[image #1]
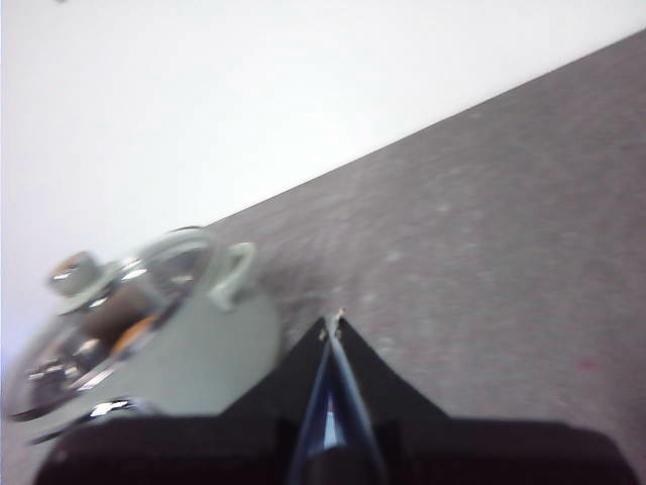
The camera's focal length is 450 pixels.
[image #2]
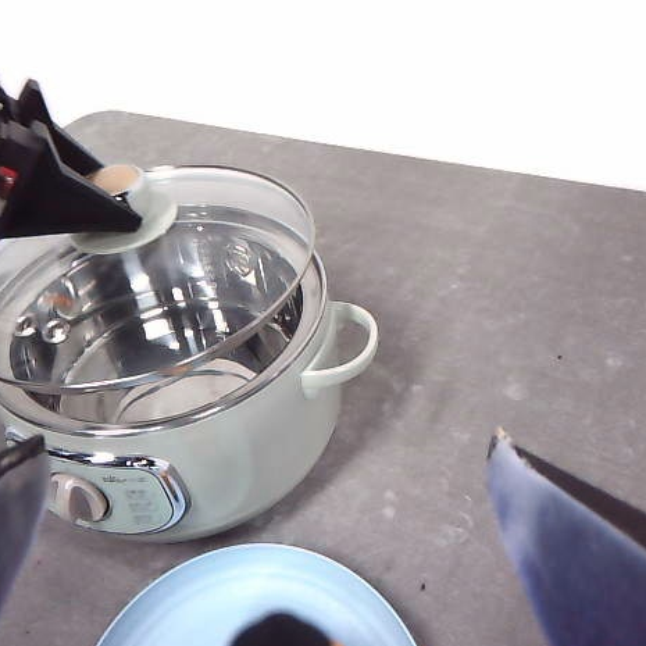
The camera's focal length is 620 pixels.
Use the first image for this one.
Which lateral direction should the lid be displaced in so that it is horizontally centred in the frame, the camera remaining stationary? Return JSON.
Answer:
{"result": "right"}
